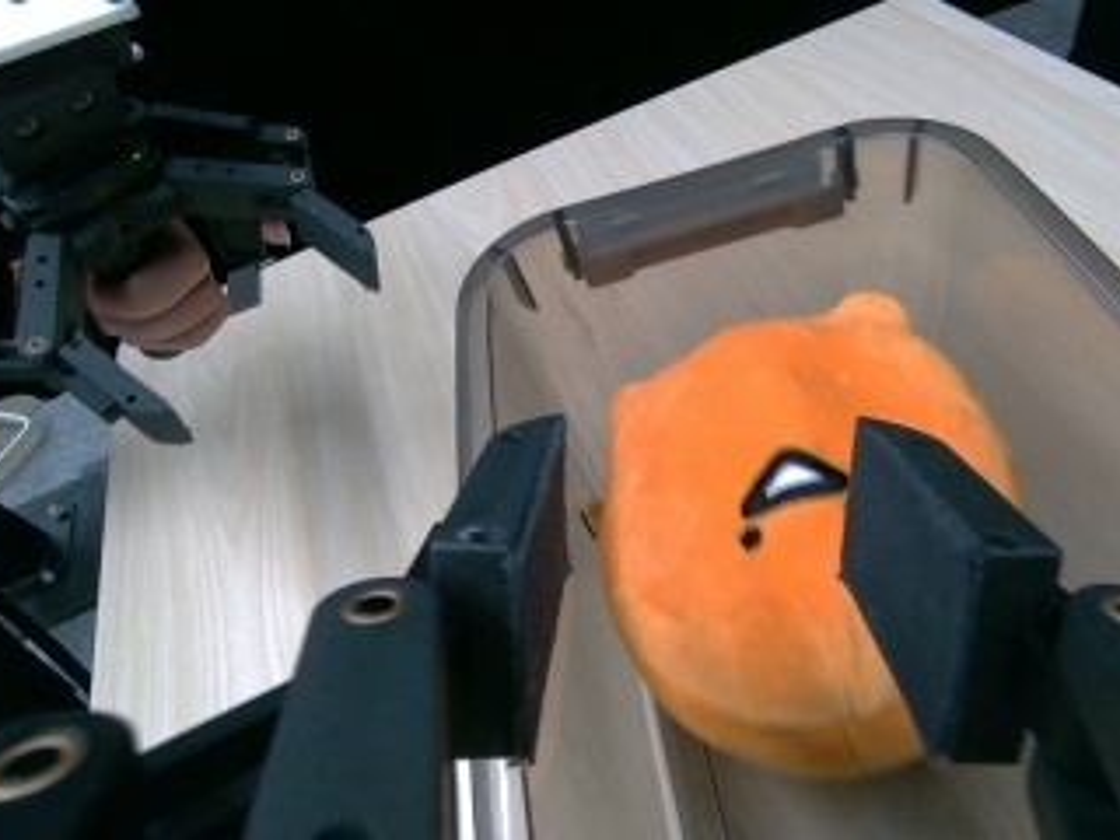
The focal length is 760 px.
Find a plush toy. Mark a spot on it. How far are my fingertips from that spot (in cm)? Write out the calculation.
Where the fingertips would meet: at (693, 478), depth ≈ 11.2 cm
Plush toy: at (768, 579), depth ≈ 17.6 cm
Forward = object depth - fingertip depth = 17.6 - 11.2 = 6.4 cm
Right of the fingertips ≈ 2.3 cm
Down from the fingertips ≈ 2.8 cm
Total distance = √(forward² + right² + down²) = √(6.4² + 2.3² + 2.8²) = 7.4 cm
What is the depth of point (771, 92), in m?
0.507
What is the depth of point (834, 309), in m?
0.260
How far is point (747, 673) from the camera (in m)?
0.177
